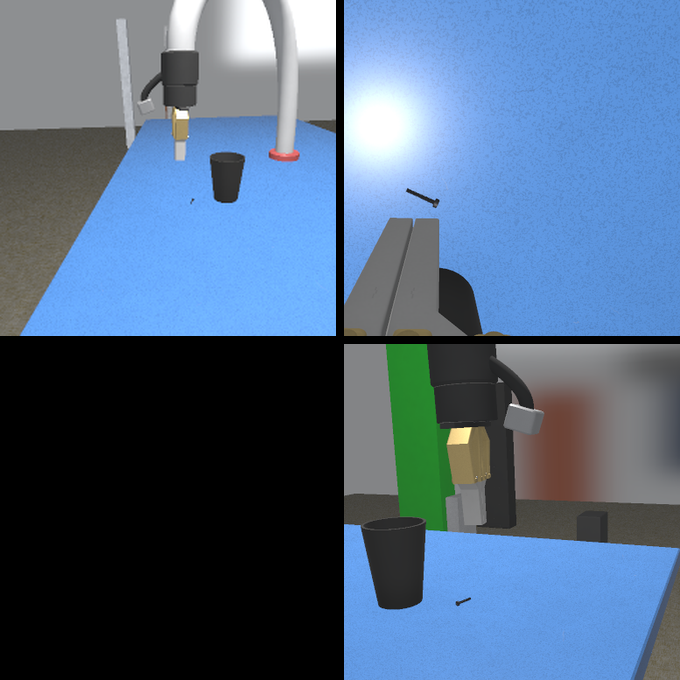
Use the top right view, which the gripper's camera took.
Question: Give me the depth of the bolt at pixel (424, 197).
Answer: 20.0 centimeters

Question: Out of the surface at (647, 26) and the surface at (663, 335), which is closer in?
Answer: the surface at (647, 26)

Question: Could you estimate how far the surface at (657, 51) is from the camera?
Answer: 19.6 centimeters

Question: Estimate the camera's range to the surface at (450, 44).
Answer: 17.9 centimeters

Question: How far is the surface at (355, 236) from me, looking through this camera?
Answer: 20.5 centimeters

